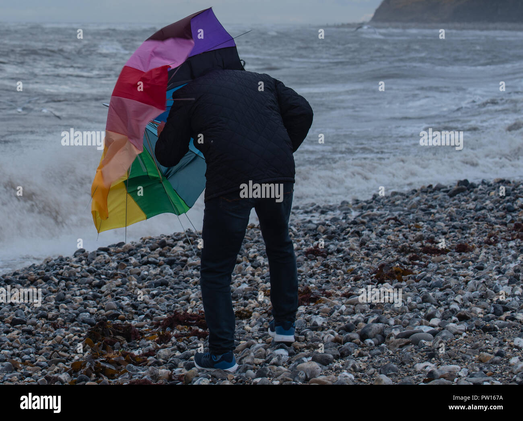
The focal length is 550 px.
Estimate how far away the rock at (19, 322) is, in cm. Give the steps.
Edge pixels: (10, 323), (26, 320)
Actual size: about 15.6 cm
Size in pixels = sqrt((26 - 10)^2 + (323 - 320)^2) = 16 px
Distance = focal length * actual size / size in pixels = 550 * 15.6 / 16 = 536.2 cm
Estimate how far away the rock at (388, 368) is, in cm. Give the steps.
Edge pixels: (379, 372), (397, 366)
Actual size: about 12.8 cm
Size in pixels = sqrt((397 - 379)^2 + (372 - 366)^2) = 19 px
Distance = focal length * actual size / size in pixels = 550 * 12.8 / 19 = 370.5 cm
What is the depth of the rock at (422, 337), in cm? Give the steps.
Edge pixels: (410, 340), (432, 335)
Actual size: about 17.2 cm
Size in pixels = sqrt((432 - 410)^2 + (340 - 335)^2) = 23 px
Distance = focal length * actual size / size in pixels = 550 * 17.2 / 23 = 411.3 cm
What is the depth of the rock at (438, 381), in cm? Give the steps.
Edge pixels: (427, 383), (452, 383)
Actual size: about 15.4 cm
Size in pixels = 452 - 427 = 25 px
Distance = focal length * actual size / size in pixels = 550 * 15.4 / 25 = 338.8 cm
